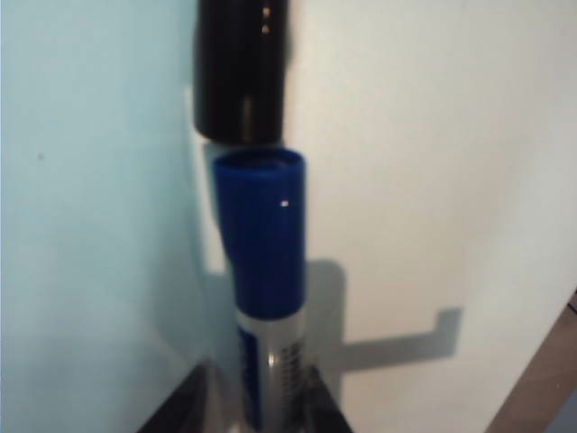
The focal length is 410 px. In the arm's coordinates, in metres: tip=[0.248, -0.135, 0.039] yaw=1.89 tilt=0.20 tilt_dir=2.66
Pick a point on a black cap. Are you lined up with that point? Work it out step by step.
Black cap: at (241, 33)
Where the gripper would land: (256, 381)
Error right in the image ≈ -0.001 m
Error up in the image ≈ 0.074 m
Image right, in the arm's axes = (cos(yaw), sin(yaw)) = (cos(1.89), sin(1.89)) = (-0.314, 0.949)
Image up, in the arm's axes = (-sin(yaw), cos(yaw)) = (-0.949, -0.314)
Move = error right * image right + error up * image up = -0.001 * (-0.314, 0.949) + 0.074 * (-0.949, -0.314) = (-0.070, -0.024) m
Goal = tip + move = (0.248, -0.135) + (-0.070, -0.024) = (0.178, -0.159) m
Length of the move = sqrt((-0.070)^2 + (-0.024)^2) = 0.074 m
Lined up (within 0.02 m)? 0.074 >= 0.02, so no
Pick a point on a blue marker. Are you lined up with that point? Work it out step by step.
Blue marker: at (259, 182)
Where the gripper would land: (256, 381)
Error right in the image ≈ 0.001 m
Error up in the image ≈ 0.049 m
Image right, in the arm's axes = (cos(yaw), sin(yaw)) = (cos(1.89), sin(1.89)) = (-0.314, 0.949)
Image up, in the arm's axes = (-sin(yaw), cos(yaw)) = (-0.949, -0.314)
Move = error right * image right + error up * image up = 0.001 * (-0.314, 0.949) + 0.049 * (-0.949, -0.314) = (-0.047, -0.014) m
Goal = tip + move = (0.248, -0.135) + (-0.047, -0.014) = (0.201, -0.149) m
Length of the move = sqrt((-0.047)^2 + (-0.014)^2) = 0.049 m
Lined up (within 0.02 m)? 0.049 >= 0.02, so no
